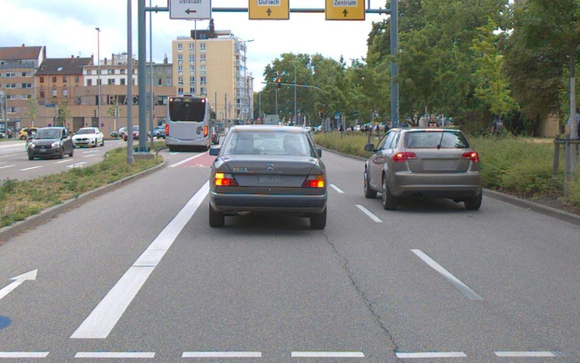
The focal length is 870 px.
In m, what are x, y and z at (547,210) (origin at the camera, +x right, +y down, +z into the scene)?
(4.45, 0.48, 14.98)

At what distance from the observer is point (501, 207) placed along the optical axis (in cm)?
1584

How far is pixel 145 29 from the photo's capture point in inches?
1404

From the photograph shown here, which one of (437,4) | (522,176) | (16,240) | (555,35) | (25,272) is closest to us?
(25,272)

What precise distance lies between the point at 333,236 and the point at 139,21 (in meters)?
25.8

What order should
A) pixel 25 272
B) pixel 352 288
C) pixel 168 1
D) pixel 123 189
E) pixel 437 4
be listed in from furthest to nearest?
pixel 437 4, pixel 168 1, pixel 123 189, pixel 25 272, pixel 352 288

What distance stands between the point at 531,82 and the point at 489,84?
17.2 metres

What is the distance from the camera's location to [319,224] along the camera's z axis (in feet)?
39.4

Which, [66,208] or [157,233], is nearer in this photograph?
[157,233]

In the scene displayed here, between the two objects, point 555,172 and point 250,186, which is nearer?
point 250,186

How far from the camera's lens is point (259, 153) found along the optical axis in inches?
526

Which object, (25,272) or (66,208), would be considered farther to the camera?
(66,208)

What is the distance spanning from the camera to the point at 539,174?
17.1 meters

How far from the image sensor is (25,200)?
15.4 meters

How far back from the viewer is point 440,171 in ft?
47.8

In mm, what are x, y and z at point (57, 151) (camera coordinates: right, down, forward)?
(-11365, -1416, 42420)

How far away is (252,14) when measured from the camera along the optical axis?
36023 millimetres

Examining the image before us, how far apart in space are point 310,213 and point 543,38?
6831 millimetres

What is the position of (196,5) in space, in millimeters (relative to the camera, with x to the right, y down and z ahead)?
(-3890, -6951, 35748)

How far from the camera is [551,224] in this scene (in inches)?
523

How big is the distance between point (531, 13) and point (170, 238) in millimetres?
8349

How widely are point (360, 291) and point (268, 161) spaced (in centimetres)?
354

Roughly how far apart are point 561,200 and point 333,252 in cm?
702
